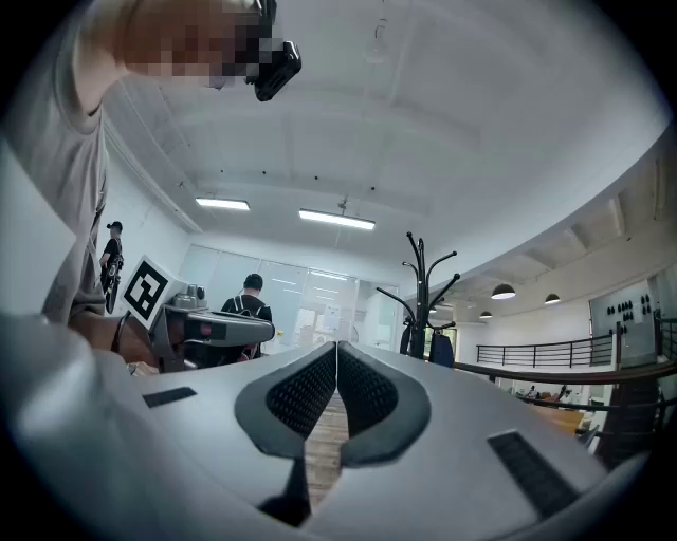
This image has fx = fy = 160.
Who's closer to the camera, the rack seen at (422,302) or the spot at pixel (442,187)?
The rack seen at (422,302).
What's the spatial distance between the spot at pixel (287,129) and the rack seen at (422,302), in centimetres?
288.1 centimetres.
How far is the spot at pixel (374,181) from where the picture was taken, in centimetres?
263.0 centimetres.
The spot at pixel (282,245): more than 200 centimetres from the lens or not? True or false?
True.
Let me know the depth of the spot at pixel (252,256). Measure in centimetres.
344.9 centimetres.
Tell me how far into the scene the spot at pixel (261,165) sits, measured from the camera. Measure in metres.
2.587 metres.
